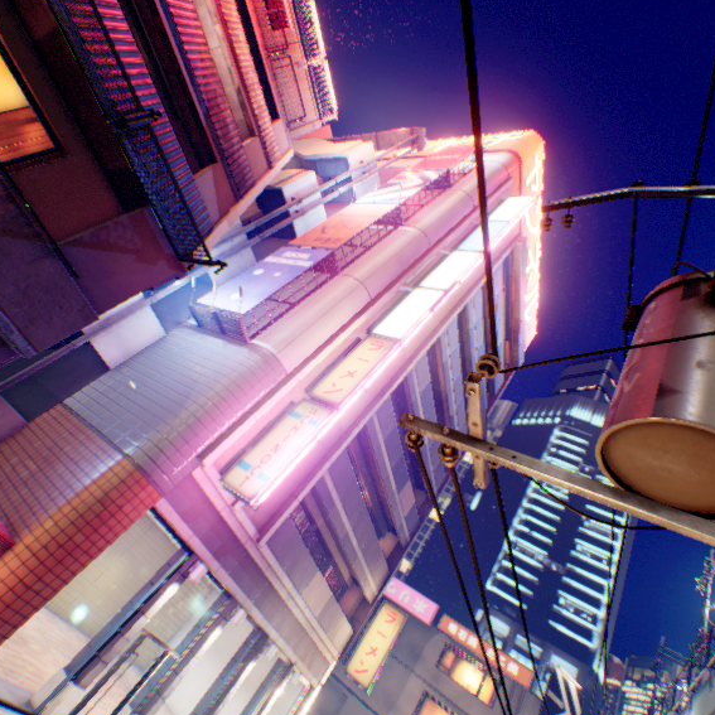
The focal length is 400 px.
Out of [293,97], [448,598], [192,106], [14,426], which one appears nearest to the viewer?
[192,106]

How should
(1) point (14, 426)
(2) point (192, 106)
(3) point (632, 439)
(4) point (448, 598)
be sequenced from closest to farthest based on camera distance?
(3) point (632, 439) < (2) point (192, 106) < (1) point (14, 426) < (4) point (448, 598)

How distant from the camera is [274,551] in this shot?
529 inches

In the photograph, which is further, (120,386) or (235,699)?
(235,699)

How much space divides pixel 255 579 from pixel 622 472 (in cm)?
1353

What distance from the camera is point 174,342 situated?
13619 mm

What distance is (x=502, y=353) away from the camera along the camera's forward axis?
2816 cm

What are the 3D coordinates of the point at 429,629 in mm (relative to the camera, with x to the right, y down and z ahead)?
(4830, 18312, 27681)

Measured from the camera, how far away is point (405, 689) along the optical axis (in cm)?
2551

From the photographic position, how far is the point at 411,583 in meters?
57.0

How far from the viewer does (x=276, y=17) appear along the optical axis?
52.9 feet

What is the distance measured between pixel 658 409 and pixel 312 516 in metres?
16.8

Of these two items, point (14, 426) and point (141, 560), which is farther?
point (141, 560)

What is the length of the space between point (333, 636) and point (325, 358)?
42.3ft

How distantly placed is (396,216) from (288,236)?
17.5 feet

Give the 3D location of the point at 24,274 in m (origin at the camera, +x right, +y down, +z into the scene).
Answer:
(-5.10, -1.28, 6.13)

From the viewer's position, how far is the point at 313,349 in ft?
42.5

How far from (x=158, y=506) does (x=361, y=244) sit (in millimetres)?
11902

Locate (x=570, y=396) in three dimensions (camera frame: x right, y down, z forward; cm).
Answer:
(4026, 726, 7660)

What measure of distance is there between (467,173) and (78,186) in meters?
19.1

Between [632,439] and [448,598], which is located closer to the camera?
[632,439]

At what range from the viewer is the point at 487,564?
5674 centimetres

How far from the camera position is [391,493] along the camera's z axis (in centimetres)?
1931
